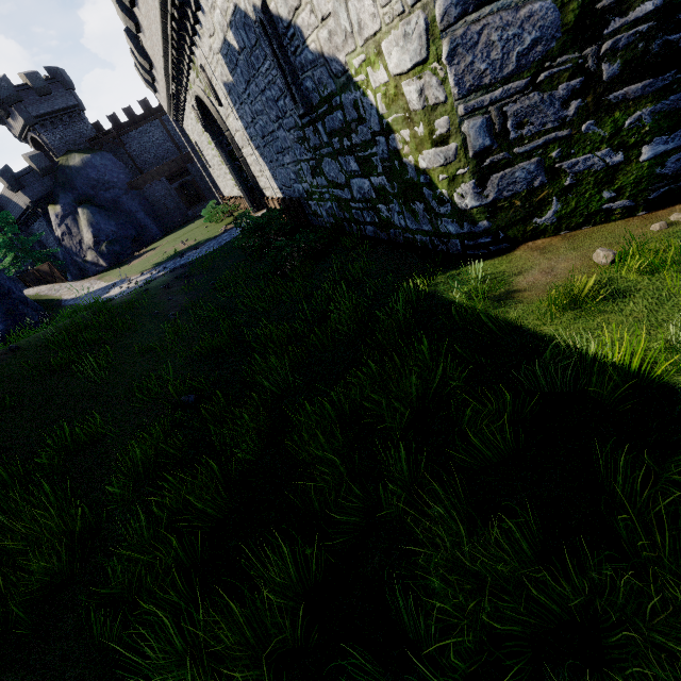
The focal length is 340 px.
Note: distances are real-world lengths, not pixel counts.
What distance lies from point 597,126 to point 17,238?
45546 millimetres

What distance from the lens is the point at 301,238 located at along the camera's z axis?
9758 millimetres

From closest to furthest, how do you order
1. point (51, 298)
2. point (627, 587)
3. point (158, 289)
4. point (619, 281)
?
point (627, 587) → point (619, 281) → point (158, 289) → point (51, 298)

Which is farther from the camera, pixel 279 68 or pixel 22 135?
pixel 22 135

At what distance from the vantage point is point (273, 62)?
28.1 ft

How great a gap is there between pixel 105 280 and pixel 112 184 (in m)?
14.1

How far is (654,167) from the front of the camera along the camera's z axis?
191 inches

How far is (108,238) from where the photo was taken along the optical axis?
1336 inches

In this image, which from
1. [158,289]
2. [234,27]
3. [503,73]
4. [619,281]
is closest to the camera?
[619,281]

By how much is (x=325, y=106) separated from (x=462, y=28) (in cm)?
398

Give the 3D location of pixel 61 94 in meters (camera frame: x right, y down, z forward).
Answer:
(-28.45, -25.09, 34.69)

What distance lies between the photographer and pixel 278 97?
31.3ft

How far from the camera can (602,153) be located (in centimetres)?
488

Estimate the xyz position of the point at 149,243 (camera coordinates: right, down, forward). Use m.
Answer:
(-20.21, -10.30, 36.03)

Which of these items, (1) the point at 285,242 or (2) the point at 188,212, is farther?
(2) the point at 188,212

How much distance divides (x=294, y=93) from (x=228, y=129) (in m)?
9.69

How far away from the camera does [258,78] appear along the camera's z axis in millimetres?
9984

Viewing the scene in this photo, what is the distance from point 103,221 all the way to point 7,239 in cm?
914

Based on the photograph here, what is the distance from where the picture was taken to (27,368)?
775 centimetres

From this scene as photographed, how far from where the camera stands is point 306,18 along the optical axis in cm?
646

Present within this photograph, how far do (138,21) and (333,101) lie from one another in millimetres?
17803

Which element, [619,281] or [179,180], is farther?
[179,180]

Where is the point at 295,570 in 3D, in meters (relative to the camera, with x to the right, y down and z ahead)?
(-0.39, 2.00, 2.96)
